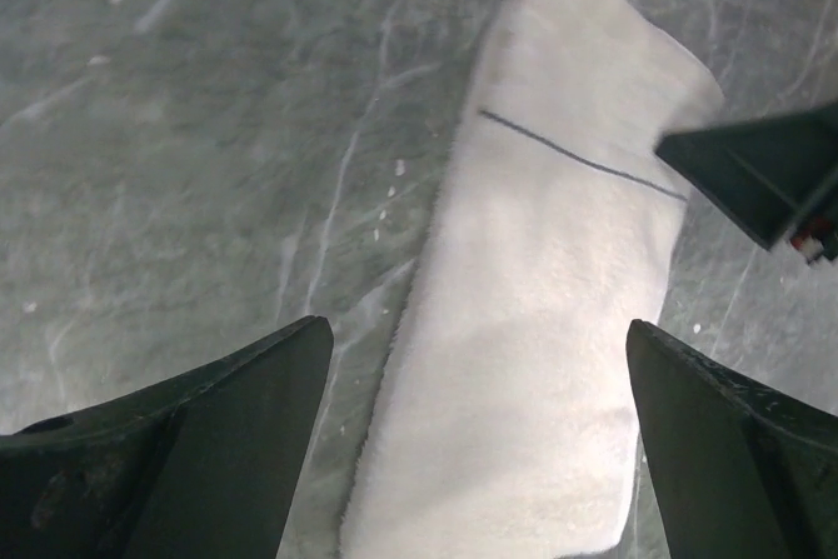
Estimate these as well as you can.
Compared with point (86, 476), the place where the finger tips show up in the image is higher.
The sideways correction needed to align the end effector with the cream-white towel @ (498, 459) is 0.006 metres right.
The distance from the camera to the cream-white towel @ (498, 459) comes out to 0.298 metres.
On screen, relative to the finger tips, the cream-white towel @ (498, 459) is lower.
